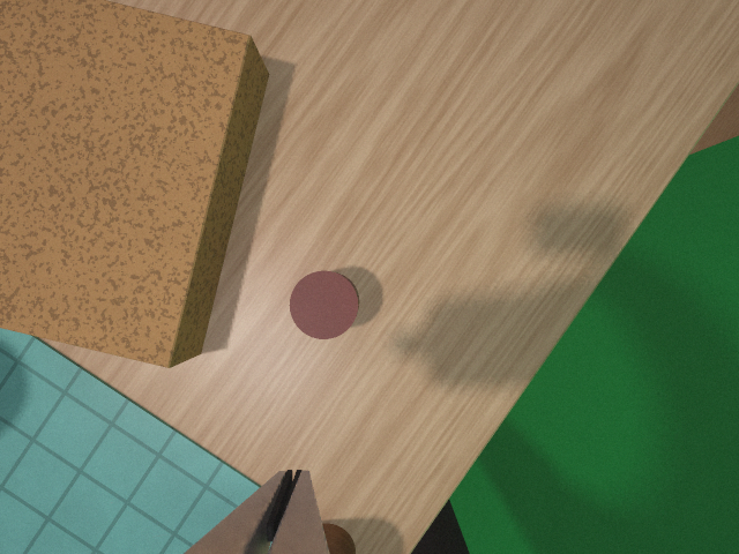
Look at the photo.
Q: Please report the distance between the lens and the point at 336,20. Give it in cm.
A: 24.5 cm
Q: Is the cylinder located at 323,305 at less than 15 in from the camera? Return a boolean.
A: true
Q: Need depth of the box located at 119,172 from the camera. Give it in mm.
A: 203 mm
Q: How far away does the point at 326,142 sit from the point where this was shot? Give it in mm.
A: 244 mm
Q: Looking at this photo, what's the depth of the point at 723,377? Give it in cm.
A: 50.4 cm
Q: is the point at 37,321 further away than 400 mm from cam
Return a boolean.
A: false
